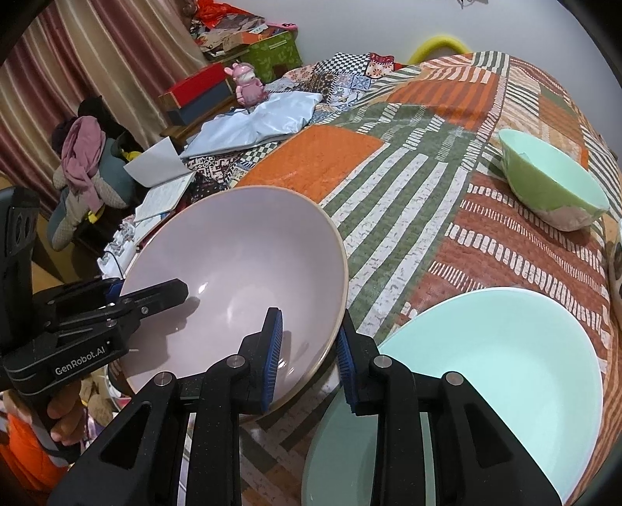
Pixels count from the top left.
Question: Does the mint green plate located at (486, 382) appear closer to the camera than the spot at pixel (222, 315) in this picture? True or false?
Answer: true

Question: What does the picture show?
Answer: Black grippers reach over dishes on a patterned cloth, with a cluttered corner and striped curtains behind.

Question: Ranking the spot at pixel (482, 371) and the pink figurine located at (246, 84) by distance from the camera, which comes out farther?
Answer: the pink figurine located at (246, 84)

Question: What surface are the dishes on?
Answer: A patterned, striped cloth

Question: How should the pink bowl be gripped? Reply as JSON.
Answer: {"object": "pink bowl", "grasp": "pinch the rim", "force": "gentle", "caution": "keep it steady and avoid knocking other dishes"}

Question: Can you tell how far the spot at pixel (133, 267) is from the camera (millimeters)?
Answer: approx. 149 mm

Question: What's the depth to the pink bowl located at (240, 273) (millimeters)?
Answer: approx. 179 mm

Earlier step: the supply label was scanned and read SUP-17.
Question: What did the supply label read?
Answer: The supply label read SUP-17.

